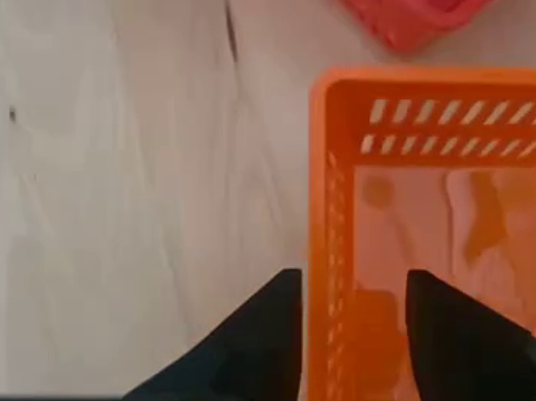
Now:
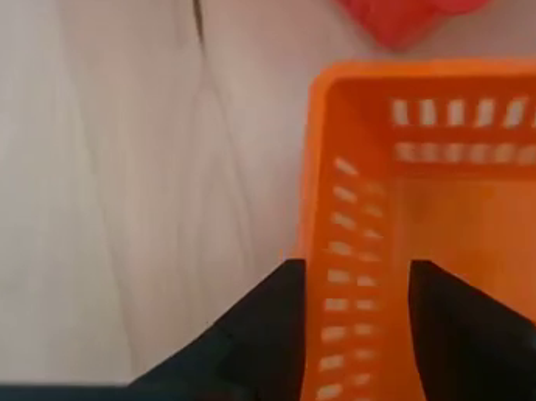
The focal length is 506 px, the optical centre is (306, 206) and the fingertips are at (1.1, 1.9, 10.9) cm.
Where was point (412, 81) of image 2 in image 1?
[402, 84]
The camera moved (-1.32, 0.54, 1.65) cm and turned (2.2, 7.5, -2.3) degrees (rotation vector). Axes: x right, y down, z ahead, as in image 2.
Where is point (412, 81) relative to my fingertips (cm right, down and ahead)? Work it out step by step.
In image 1: (402, 84)
Lens distortion: small
Without the rotation = (402, 84) rotated by (-2.2, -7.5, 2.3) degrees = (338, 109)
Disparity in x = 338 − 412 = -74 px
Pixels from centre = 338 − 306 = 32 px
Depth = (focal length × move right − pixels from centre × move ahead) / disparity = (506 × (-1.32) − 32 × 1.65) / (-74) = (-667.92 − 52.8) / (-74) = -720.72 / (-74) = 9.7 cm
Right of the camera = (x − centre x) × depth / focal length = (412 − 306) × 9.7 / 506 = 2.0 cm
Down from the camera = (y − centre y) × depth / focal length = (81 − 206) × 9.7 / 506 = -2.4 cm
Offset = (right, down, depth) − fingertips = (2.0, -2.4, 9.7) − (1.1, 1.9, 10.9) = (0.9, -4.3, -1.2) cm
Between the fingers? no
